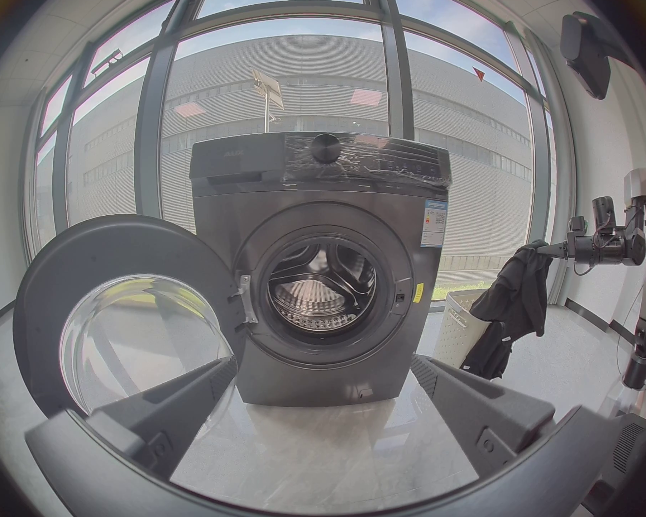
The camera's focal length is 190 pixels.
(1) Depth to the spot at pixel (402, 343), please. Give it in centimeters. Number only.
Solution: 49.6
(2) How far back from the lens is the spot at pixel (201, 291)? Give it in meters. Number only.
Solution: 0.301
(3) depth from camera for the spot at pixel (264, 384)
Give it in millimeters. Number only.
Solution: 516
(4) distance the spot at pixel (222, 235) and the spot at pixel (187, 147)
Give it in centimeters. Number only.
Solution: 99.1
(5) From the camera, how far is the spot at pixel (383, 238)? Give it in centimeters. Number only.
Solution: 40.9
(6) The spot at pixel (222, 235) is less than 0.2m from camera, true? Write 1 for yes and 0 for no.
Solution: 0
